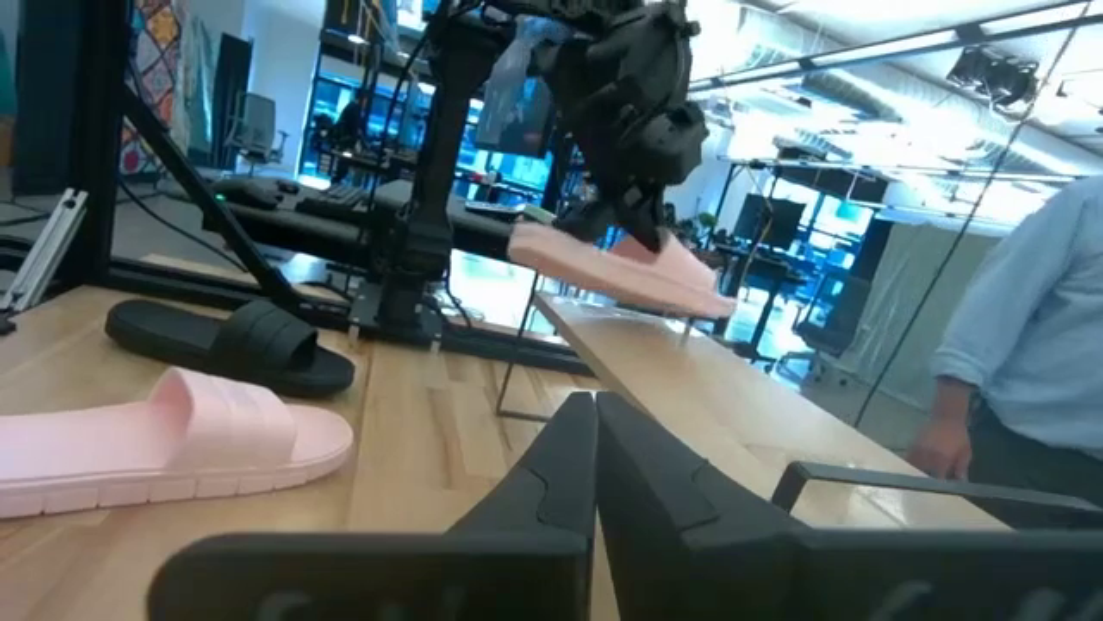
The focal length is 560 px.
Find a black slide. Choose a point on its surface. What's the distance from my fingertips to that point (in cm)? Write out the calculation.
Where the fingertips would meet: pixel (599, 407), depth ~ 10.9 cm
Black slide: pixel (254, 347), depth ~ 50.8 cm
Ahead = object depth - fingertip depth = 50.8 - 10.9 = 39.9 cm
Right of the fingertips ~ -27.8 cm
Down from the fingertips ~ 1.3 cm
Straight-line distance = sqrt(ahead**2 + right**2 + down**2) = sqrt(39.9**2 + (-27.8)**2 + 1.3**2) = 48.6 cm
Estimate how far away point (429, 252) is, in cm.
73.2
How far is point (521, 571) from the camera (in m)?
0.035
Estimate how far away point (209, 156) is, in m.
4.203
